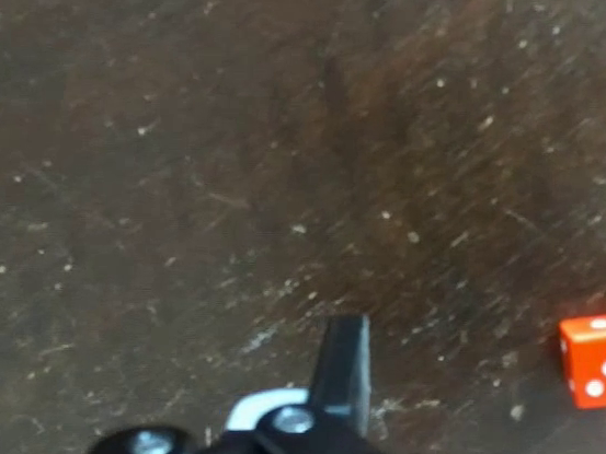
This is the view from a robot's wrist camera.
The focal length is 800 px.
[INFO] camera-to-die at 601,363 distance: 158 millimetres
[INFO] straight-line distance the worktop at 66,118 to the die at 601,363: 125 millimetres
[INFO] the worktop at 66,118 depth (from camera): 183 millimetres
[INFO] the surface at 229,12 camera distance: 175 millimetres
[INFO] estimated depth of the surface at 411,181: 174 millimetres
